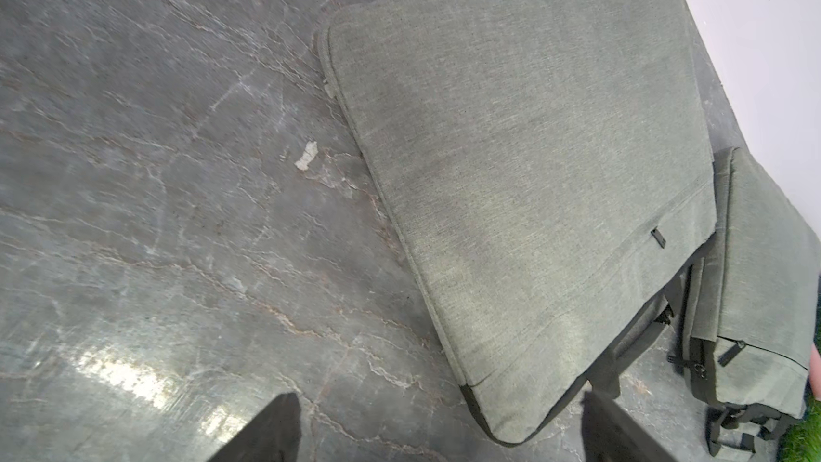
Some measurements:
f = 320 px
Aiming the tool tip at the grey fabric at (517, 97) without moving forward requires 2.3 inches right and 2.5 inches up.
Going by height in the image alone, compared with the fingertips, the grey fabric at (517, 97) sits higher.
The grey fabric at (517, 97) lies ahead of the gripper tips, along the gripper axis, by 7.1 inches.
